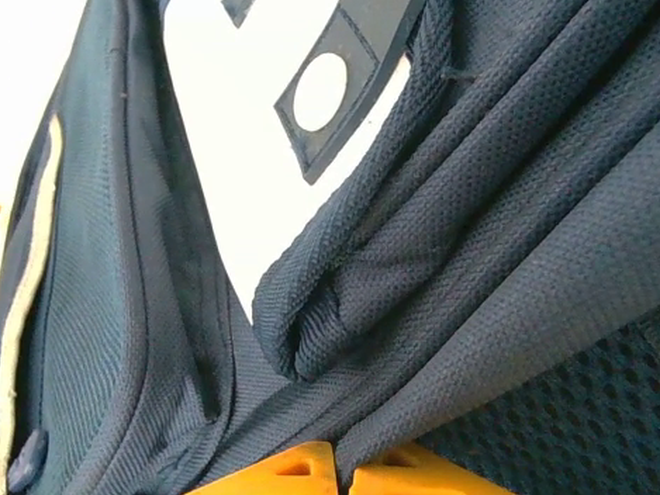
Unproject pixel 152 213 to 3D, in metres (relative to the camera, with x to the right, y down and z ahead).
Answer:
(-0.047, -0.009, 0.147)

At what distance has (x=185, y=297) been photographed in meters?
0.136

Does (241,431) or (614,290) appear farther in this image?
(241,431)

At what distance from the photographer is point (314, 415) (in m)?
0.094

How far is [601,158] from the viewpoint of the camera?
0.232ft

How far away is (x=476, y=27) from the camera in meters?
0.082

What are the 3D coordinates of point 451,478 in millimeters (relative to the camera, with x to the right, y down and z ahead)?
(17, 32, 74)

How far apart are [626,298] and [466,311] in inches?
0.84

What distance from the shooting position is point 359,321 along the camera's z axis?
3.39 inches

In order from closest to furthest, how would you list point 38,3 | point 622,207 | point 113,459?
point 622,207
point 113,459
point 38,3

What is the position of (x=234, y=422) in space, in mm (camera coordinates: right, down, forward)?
(-20, 36, 113)

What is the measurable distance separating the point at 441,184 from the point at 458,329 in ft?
0.070

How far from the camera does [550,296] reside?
0.071 metres

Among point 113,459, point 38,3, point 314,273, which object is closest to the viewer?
point 314,273

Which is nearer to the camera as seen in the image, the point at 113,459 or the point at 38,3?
the point at 113,459

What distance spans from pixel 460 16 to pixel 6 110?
600 mm

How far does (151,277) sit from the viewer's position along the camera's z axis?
13.7 cm

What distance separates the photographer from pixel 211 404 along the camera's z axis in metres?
0.121

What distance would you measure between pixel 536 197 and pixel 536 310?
1.5 cm

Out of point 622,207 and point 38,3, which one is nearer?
point 622,207

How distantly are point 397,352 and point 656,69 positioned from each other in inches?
2.05

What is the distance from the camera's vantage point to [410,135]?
8.4 centimetres

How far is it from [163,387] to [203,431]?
0.048 ft
